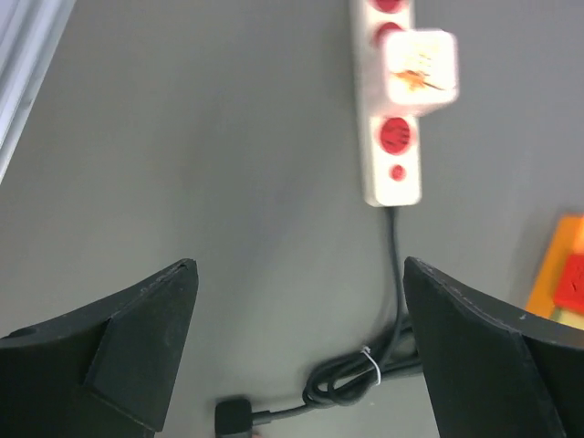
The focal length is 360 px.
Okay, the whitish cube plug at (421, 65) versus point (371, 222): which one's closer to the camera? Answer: It looks like the whitish cube plug at (421, 65) is nearer.
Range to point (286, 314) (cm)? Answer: It's about 35.5 centimetres away.
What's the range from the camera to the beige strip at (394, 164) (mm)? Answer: Depth: 340 millimetres.
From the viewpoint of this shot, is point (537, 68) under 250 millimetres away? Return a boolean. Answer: false
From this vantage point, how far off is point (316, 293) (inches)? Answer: Maybe 14.2 inches.
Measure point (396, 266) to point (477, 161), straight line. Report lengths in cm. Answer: 14.8 centimetres
